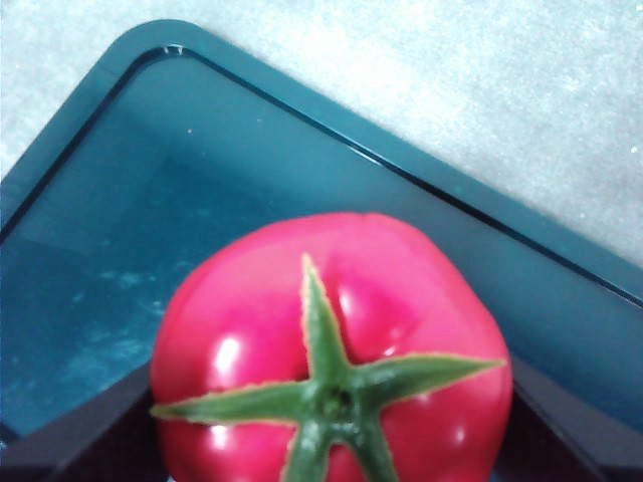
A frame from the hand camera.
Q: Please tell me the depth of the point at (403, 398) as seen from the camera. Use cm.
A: 8.2
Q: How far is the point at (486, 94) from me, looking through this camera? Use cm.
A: 16.2
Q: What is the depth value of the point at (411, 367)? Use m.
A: 0.082
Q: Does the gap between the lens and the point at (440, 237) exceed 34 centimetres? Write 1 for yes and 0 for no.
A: 0
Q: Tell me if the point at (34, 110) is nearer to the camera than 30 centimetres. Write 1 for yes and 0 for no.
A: 1
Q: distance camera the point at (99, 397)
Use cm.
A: 8.9
